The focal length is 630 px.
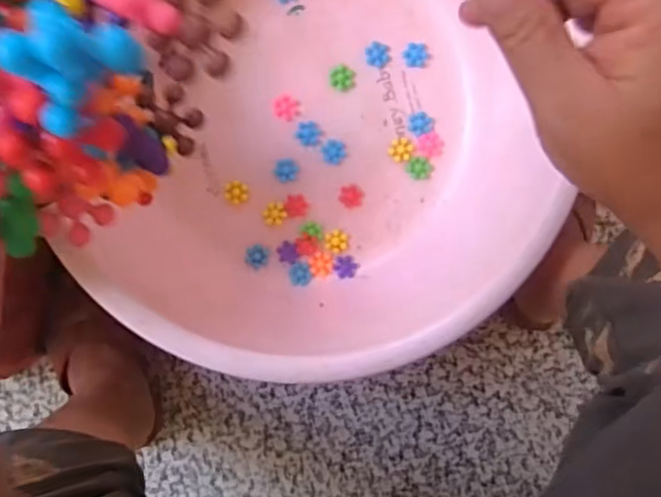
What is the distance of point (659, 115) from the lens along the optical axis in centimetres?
20.9

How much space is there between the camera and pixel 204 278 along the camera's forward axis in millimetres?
682

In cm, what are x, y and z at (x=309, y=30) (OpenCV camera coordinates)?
(-2.3, -23.7, 68.6)

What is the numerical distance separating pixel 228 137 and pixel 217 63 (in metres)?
0.53

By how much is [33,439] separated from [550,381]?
56.9 centimetres

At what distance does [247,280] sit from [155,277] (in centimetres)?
10.0

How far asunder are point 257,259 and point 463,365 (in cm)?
27.3

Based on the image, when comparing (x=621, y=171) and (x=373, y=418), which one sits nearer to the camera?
(x=621, y=171)

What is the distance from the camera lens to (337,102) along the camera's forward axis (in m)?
0.69

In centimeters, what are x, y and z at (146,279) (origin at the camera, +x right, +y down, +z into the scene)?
(-19.2, 3.2, 65.0)

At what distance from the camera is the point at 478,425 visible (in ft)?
2.45

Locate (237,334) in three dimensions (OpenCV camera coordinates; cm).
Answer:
(-9.7, 8.9, 64.5)

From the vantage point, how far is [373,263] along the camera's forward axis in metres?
0.70

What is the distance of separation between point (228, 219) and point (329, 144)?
0.455ft

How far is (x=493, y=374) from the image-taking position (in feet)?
2.44

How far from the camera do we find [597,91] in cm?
21.1

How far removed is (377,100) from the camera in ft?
2.28

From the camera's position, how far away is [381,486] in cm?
74.4

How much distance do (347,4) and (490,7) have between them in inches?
19.23

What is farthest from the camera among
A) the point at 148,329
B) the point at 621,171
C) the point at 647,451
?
the point at 148,329

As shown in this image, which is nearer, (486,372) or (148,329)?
(148,329)

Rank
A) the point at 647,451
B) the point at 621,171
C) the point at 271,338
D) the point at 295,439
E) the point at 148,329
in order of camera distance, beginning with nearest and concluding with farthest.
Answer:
the point at 621,171
the point at 647,451
the point at 148,329
the point at 271,338
the point at 295,439

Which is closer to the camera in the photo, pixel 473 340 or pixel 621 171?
pixel 621 171
